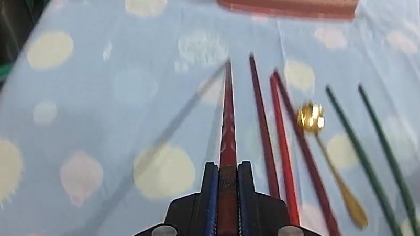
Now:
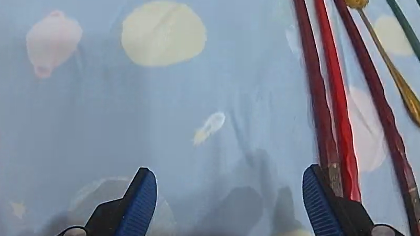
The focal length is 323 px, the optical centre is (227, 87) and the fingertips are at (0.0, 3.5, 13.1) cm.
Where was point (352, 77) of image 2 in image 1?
[305, 195]
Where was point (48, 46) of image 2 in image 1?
[78, 181]
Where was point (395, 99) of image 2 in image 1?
[340, 207]
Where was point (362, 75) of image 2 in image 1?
[314, 192]
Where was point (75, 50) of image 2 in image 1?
[99, 185]
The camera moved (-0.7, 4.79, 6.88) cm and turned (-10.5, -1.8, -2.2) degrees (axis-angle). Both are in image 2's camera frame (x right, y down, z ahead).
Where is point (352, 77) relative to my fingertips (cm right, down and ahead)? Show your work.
Match in image 1: (305, 195)
Lens distortion: too large to triangulate
Estimated depth: about 18.0 cm
Right of the camera: about 7.3 cm
Down from the camera: about -0.6 cm
From the fingertips = (right, down, depth) - fingertips = (7.3, -0.6, 18.0) - (0.0, 3.5, 13.1) = (7.3, -4.1, 4.9) cm
Between the fingers? no
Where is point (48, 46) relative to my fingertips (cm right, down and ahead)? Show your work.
Match in image 1: (78, 181)
Lens distortion: too large to triangulate
Estimated depth: about 16.0 cm
Right of the camera: about -10.1 cm
Down from the camera: about -2.3 cm
From the fingertips = (right, down, depth) - fingertips = (-10.1, -2.3, 16.0) - (0.0, 3.5, 13.1) = (-10.1, -5.8, 2.9) cm
Between the fingers? no
